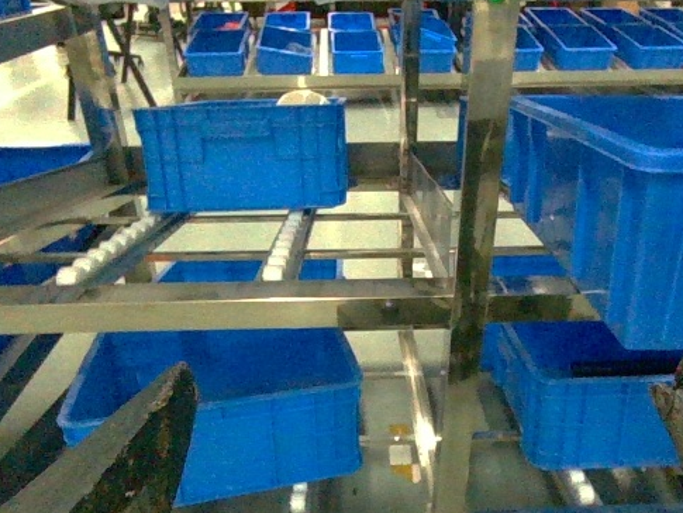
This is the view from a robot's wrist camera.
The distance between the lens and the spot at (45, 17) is 1047 millimetres.
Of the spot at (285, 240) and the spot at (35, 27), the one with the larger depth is the spot at (35, 27).
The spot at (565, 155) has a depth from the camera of 591 millimetres.
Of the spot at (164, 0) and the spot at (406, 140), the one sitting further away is the spot at (406, 140).
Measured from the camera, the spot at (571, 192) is 576 millimetres away.
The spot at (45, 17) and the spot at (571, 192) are 963 millimetres apart.
